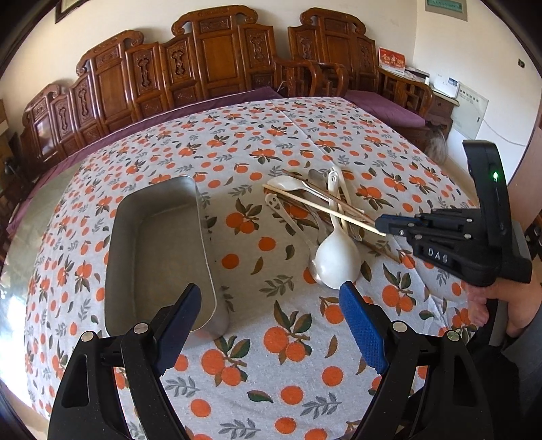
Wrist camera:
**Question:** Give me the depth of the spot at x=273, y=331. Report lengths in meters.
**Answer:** 0.188 m

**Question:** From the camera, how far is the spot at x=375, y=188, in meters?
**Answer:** 0.313 m

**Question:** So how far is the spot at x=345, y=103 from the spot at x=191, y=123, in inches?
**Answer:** 20.6 in

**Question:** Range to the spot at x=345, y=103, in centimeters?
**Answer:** 60.8 cm

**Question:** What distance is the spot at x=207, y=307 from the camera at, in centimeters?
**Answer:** 20.4 cm

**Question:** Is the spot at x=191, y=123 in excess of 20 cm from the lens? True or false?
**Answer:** true

